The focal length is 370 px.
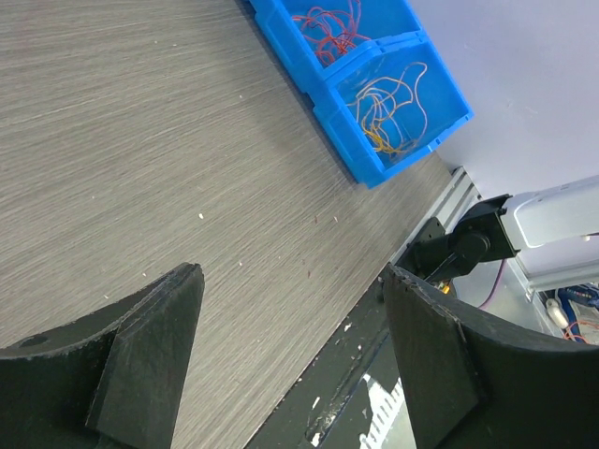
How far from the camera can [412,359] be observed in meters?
0.113

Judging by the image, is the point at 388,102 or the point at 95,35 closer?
the point at 95,35

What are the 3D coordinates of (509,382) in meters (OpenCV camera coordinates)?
(0.036, 0.027, 0.062)

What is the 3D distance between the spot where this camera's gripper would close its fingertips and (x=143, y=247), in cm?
21.7

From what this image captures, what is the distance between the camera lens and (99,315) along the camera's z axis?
91 mm

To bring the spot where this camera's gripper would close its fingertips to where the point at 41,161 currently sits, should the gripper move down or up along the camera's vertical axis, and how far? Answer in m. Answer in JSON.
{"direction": "up", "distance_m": 0.071}

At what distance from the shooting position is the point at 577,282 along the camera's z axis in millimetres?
707

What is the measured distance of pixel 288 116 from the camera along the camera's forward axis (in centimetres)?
48.9

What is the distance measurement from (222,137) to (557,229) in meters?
0.384

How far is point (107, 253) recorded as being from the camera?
0.984 feet

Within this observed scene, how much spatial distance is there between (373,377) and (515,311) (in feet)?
1.374

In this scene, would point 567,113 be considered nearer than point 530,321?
Yes

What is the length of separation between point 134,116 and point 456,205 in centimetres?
57.3

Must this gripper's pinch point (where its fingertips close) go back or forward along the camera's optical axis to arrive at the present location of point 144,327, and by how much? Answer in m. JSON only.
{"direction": "back", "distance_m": 0.058}

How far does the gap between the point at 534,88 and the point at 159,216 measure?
65.1cm

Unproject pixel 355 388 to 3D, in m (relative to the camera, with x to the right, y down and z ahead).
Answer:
(0.061, 0.180, 0.406)

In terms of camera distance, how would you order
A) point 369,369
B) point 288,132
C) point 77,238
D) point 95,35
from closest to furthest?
point 77,238 → point 95,35 → point 369,369 → point 288,132

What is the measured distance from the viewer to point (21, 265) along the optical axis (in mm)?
263

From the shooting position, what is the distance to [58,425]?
2.46 inches

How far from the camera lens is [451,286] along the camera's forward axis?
59.4 centimetres

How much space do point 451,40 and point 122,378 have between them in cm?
76.1

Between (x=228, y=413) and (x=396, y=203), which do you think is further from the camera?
(x=396, y=203)

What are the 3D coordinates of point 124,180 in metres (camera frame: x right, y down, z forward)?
(-0.158, -0.042, 0.328)

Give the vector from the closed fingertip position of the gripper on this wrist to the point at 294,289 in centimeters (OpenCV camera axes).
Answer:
(-0.3, 5.1, 25.4)

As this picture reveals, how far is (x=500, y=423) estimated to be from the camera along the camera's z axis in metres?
0.067

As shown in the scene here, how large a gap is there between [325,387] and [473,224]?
0.872 ft

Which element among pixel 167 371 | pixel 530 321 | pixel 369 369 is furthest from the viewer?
pixel 530 321
